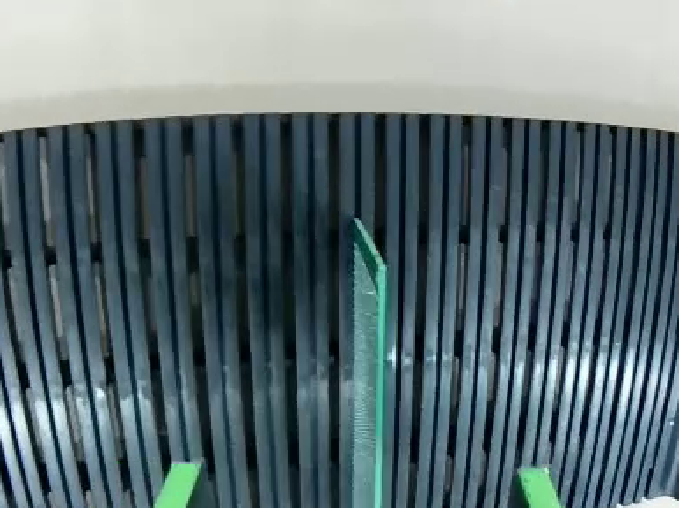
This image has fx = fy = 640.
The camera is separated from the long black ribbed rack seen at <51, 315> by 19.8 cm.
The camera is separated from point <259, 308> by 21.2 cm.
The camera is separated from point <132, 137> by 19.1 cm.
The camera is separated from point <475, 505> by 25.4 cm.
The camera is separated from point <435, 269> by 22.3 cm.
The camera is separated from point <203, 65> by 21.3 cm.
